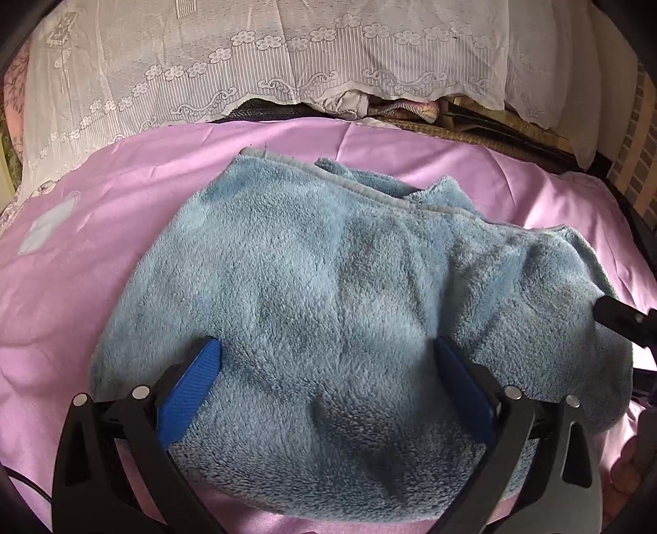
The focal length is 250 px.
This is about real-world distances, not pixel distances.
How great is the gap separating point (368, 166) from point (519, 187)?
0.228 metres

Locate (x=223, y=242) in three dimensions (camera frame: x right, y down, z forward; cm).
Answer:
(-5.8, -1.5, 13.4)

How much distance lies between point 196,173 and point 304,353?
0.924ft

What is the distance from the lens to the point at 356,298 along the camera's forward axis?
11.8 cm

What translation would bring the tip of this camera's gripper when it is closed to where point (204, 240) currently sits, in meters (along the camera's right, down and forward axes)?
(-0.071, -0.052, 0.004)

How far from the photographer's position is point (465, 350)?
98 millimetres

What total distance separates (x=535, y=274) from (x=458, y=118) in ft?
1.629

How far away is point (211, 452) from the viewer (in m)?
0.075

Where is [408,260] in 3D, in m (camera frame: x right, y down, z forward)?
(0.043, -0.005, 0.128)

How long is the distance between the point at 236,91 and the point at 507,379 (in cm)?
63.5

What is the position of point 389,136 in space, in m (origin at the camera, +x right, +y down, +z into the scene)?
(0.098, -0.209, 0.350)

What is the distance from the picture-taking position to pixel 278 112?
18.97 inches

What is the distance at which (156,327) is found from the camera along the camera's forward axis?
105 mm

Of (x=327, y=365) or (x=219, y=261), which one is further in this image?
(x=219, y=261)

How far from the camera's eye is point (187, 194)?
24.4 cm

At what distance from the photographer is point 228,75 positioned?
0.404m

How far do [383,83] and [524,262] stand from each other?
1.522ft

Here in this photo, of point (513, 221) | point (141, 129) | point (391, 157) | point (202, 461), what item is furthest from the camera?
point (141, 129)

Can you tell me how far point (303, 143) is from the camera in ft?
1.075

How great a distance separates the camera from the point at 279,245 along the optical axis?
13.4 centimetres

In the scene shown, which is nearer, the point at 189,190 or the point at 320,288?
the point at 320,288

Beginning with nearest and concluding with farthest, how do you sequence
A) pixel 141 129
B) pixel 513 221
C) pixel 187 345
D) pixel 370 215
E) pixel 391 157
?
pixel 187 345 < pixel 370 215 < pixel 513 221 < pixel 391 157 < pixel 141 129

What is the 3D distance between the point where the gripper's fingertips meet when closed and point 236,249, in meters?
0.067

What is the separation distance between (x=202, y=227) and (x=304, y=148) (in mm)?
233

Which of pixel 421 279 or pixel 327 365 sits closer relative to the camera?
pixel 327 365

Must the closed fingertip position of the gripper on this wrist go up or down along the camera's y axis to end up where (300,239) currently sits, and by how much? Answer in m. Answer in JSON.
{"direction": "up", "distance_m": 0.051}

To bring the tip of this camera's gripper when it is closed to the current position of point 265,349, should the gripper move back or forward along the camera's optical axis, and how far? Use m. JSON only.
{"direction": "back", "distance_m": 0.027}
